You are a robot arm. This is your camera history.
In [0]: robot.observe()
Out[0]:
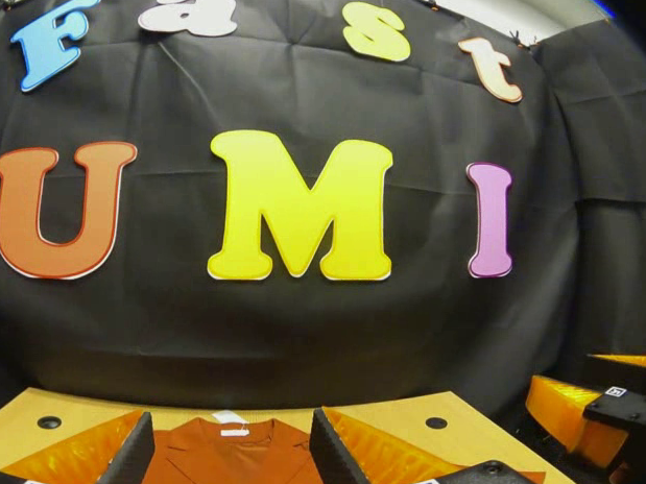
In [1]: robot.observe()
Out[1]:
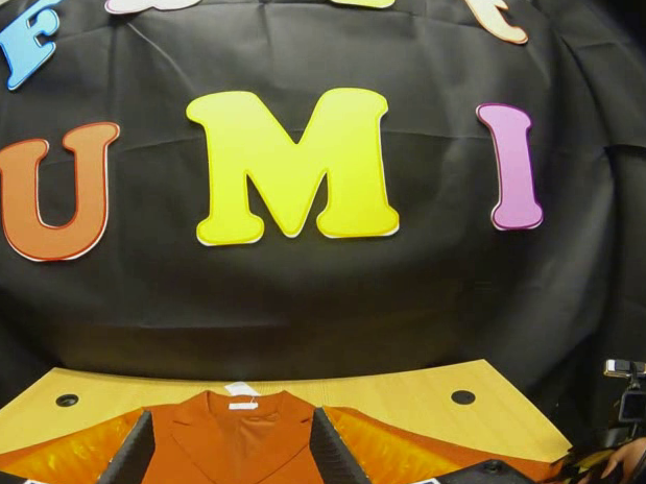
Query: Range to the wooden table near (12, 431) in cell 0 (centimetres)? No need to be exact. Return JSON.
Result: {"result_cm": 31}
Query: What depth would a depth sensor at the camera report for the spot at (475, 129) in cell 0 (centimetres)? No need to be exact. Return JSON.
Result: {"result_cm": 72}
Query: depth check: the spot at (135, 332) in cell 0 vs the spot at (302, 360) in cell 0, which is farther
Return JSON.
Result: {"result": "spot at (302, 360) in cell 0"}
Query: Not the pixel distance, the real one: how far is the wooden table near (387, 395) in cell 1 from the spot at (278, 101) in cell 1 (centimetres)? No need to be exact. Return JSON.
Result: {"result_cm": 63}
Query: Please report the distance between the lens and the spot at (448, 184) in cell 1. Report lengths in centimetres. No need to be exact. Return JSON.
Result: {"result_cm": 57}
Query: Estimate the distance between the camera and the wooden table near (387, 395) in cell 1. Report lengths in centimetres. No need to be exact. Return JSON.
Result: {"result_cm": 57}
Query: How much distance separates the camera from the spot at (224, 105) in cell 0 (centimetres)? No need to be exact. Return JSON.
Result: {"result_cm": 56}
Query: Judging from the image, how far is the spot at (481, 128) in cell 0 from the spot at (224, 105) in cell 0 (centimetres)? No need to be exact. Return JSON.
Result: {"result_cm": 61}
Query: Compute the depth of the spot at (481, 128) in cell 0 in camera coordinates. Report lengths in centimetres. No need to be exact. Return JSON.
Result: {"result_cm": 73}
